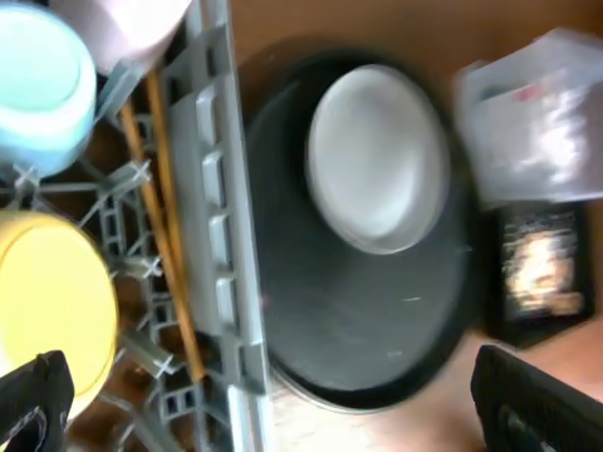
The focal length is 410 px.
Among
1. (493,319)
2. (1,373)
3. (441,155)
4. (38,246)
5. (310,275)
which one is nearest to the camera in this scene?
(1,373)

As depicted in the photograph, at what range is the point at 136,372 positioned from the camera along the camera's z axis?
290 mm

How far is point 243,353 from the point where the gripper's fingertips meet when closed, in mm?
166

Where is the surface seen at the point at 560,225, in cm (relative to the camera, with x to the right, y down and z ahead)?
(41.5, -0.1, 67.8)

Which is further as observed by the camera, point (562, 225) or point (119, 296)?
point (562, 225)

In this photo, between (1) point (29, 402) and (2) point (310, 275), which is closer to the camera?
(1) point (29, 402)

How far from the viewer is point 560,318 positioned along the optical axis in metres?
0.64

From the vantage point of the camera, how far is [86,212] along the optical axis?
268 millimetres

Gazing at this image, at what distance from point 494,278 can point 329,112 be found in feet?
1.01

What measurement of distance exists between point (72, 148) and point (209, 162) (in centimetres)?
7.9

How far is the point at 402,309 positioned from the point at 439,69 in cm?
30.3

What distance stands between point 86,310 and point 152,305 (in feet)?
0.31

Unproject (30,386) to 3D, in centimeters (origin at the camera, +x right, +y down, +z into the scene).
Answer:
(-5.3, 3.2, 7.6)

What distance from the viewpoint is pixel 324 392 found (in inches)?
15.09

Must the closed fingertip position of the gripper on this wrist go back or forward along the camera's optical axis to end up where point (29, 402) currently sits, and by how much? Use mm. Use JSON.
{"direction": "back", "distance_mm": 19}

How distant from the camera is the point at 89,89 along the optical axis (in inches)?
7.19

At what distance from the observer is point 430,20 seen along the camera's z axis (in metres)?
0.52

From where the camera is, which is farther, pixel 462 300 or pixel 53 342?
pixel 462 300

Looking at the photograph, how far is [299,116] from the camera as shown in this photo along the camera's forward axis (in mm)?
387

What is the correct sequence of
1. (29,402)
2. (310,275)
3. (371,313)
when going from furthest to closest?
1. (371,313)
2. (310,275)
3. (29,402)

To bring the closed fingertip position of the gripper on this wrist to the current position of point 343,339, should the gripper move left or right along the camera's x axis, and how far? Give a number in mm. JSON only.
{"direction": "right", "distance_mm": 48}

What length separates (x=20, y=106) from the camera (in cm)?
16.5

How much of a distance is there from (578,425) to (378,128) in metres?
0.40

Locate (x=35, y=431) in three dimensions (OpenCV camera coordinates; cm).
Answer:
(-5.4, 4.2, 7.9)

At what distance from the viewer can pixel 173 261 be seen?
286 mm

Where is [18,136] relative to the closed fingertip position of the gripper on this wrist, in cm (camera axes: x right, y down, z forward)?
(-11.8, -7.4, 7.7)

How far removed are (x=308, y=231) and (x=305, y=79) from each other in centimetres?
14.4
